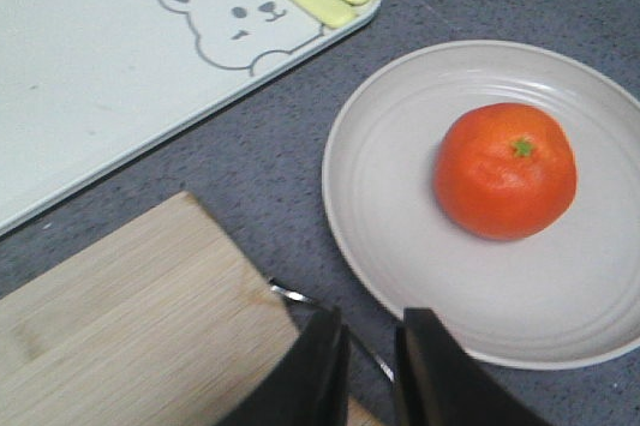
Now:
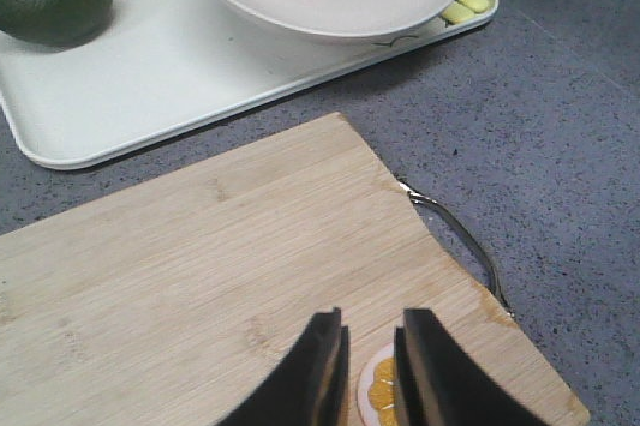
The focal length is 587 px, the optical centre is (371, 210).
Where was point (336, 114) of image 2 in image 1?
[183, 195]
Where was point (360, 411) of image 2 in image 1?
out of view
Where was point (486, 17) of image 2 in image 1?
[371, 13]
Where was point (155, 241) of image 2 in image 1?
out of view
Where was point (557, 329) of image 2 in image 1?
out of view
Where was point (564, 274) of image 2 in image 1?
hidden
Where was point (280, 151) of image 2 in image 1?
[110, 266]
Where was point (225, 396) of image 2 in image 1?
out of view
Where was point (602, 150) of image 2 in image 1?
hidden
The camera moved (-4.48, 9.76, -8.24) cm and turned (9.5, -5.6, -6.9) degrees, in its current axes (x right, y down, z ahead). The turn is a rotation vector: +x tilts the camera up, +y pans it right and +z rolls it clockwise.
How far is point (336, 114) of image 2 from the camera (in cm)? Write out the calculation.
Match in image 1: (183, 195)
Lens distortion: small
Without the rotation = (183, 195) rotated by (-9.5, 5.6, 6.9) degrees = (241, 273)
Disparity in y = 273 - 114 = 159 px
Pixels from centre = 273 - 210 = 63 px
Depth = (focal length · move down - pixels from centre · move ahead) / disparity = (587 · 9.76 - 63 · (-8.24)) / 159 = (5729.12 - (-519.12)) / 159 = 6248.24 / 159 = 39.3 cm
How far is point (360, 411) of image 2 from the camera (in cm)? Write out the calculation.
Match in image 1: out of view, so can't triangulate
Depth ≈ 27.2 cm
